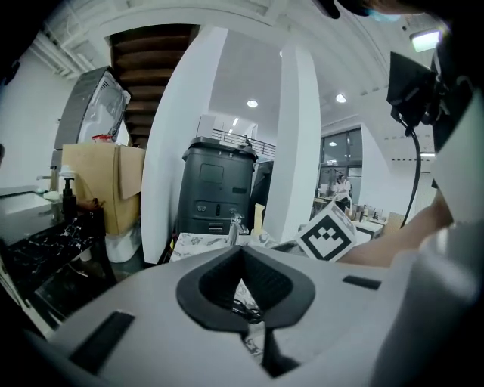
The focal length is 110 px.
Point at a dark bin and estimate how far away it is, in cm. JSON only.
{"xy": [217, 174], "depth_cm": 78.5}
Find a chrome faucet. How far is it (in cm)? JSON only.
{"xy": [237, 227], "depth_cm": 43.4}
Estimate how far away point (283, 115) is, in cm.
71.6
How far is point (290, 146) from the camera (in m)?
0.640
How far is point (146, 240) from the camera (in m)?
0.611
